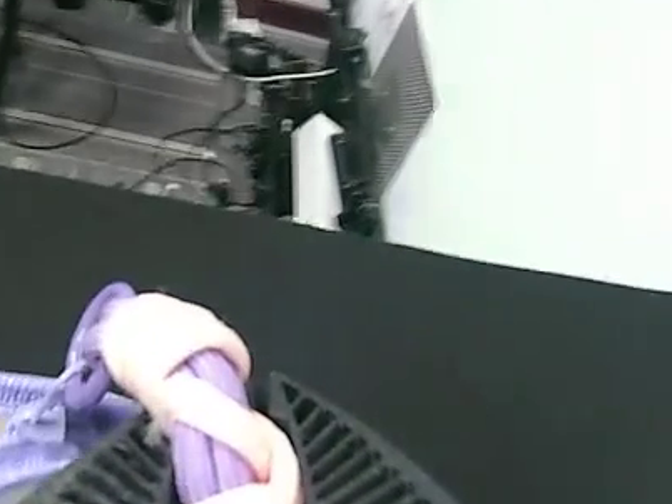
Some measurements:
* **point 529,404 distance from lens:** 0.473 m.
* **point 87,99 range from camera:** 1.643 m.
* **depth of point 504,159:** 1.034 m.
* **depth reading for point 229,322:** 0.434 m.
